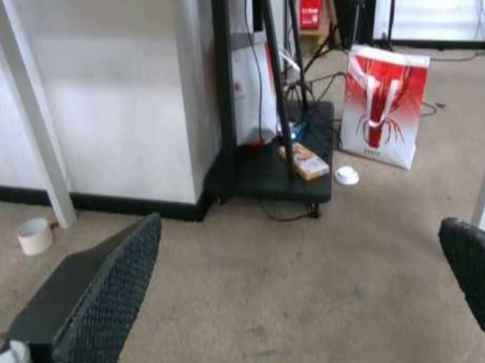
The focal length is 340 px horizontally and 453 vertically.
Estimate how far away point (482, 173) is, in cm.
128.6
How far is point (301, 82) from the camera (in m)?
1.424
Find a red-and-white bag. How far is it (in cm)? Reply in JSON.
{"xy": [382, 107], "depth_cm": 125.9}
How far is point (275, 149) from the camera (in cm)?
125.5
